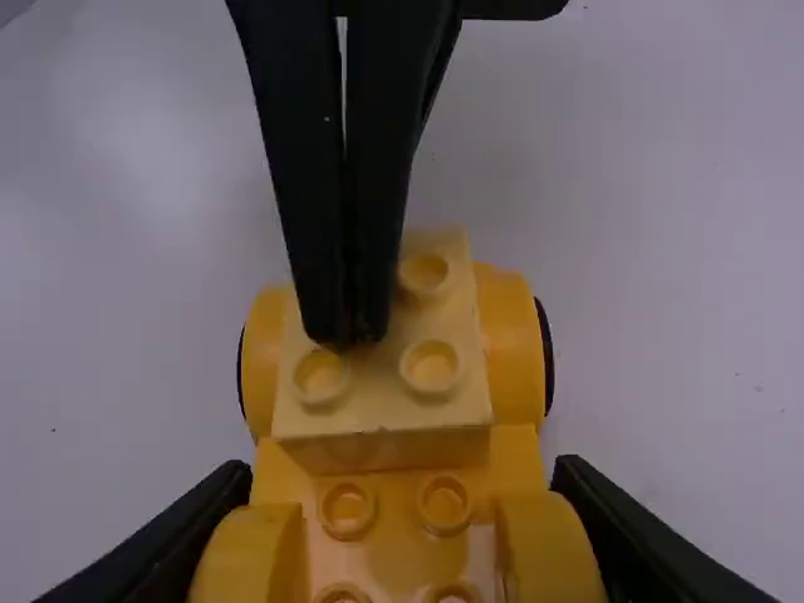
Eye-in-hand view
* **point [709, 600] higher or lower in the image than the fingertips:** Lower.
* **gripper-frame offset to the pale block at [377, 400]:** 0.5 centimeters left, 2.8 centimeters up, 1.0 centimeters back.
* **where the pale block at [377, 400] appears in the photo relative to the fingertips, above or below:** Above.
